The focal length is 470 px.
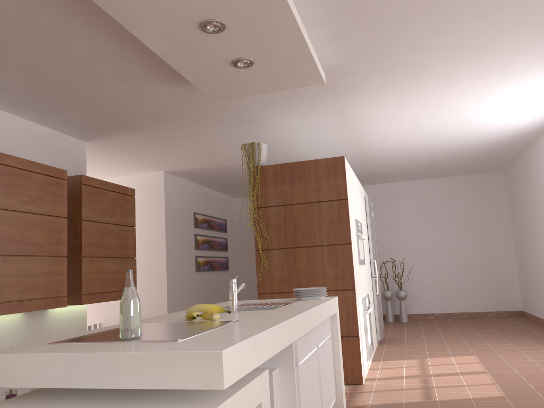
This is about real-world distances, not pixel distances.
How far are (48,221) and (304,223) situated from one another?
2.20 metres

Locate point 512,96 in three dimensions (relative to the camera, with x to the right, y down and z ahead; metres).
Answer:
(2.27, -1.02, 4.45)

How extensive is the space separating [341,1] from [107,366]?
2276 mm

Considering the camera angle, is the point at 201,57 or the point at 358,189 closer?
the point at 201,57

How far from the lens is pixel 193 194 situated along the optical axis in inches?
299

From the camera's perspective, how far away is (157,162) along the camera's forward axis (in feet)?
20.2

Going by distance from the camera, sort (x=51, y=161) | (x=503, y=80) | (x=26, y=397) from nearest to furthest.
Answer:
1. (x=26, y=397)
2. (x=503, y=80)
3. (x=51, y=161)

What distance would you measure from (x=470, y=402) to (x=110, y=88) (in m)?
3.56

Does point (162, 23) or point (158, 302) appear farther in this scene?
point (158, 302)

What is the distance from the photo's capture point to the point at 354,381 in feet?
13.2

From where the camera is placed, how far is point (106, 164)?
20.2ft

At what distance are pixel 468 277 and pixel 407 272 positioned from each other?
40.4 inches

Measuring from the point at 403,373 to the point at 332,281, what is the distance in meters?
1.11

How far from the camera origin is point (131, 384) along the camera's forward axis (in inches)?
51.5

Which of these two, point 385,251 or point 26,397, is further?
point 385,251

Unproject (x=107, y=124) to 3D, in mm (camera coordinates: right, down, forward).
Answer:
(-1593, -769, 4564)

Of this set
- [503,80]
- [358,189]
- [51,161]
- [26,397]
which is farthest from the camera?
[358,189]

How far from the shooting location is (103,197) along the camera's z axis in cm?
470

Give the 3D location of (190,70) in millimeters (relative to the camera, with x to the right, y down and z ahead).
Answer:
(-542, -893, 3149)

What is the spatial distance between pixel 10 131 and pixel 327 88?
109 inches

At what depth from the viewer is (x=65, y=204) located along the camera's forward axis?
416 centimetres

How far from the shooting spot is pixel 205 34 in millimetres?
2696

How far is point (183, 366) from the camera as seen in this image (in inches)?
50.1
